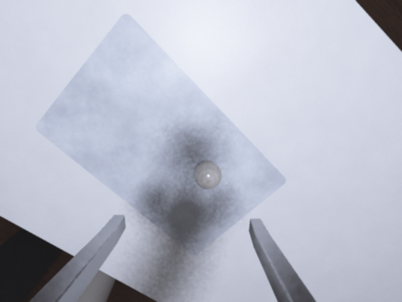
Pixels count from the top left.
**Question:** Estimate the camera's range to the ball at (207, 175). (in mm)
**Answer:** 338 mm

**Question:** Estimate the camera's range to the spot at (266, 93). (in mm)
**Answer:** 344 mm

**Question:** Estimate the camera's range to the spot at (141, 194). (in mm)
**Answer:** 397 mm

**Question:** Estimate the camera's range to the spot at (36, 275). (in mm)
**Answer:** 1306 mm

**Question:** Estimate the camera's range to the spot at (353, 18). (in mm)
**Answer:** 313 mm

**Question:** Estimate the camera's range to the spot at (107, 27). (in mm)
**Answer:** 314 mm

